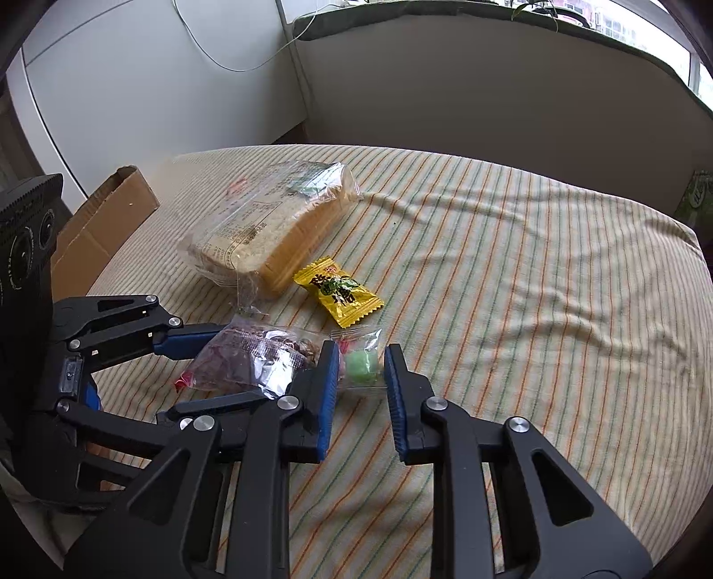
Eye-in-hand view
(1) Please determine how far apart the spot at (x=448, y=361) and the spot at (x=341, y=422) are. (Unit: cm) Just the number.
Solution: 5.8
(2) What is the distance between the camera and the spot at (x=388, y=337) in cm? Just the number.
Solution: 13.7
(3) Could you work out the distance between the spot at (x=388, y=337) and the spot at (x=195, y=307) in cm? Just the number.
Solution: 13.6
